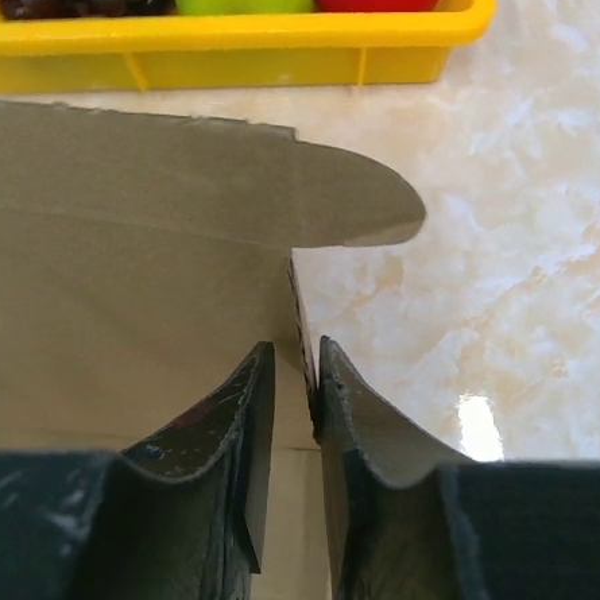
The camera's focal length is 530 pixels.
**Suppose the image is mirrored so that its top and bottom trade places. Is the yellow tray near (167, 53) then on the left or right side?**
left

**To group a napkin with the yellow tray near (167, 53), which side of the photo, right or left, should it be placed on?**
left

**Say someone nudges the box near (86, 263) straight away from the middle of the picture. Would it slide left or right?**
left

